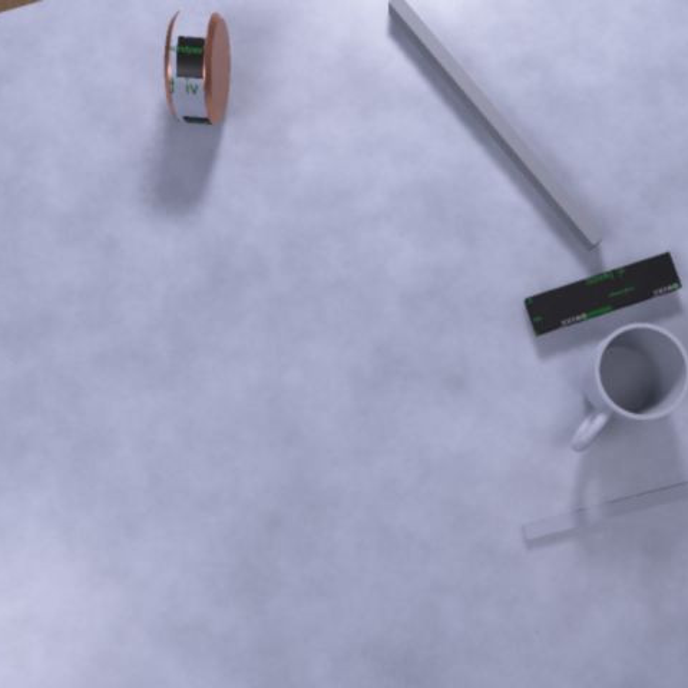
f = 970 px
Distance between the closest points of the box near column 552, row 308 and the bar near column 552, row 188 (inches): 0.9
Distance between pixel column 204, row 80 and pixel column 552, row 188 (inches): 11.1
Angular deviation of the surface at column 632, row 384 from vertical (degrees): 90
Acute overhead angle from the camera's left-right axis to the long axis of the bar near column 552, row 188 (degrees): 51
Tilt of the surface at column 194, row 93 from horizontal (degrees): 49
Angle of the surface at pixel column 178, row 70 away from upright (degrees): 63
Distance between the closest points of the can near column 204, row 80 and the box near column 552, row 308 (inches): 11.0
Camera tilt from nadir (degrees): 8
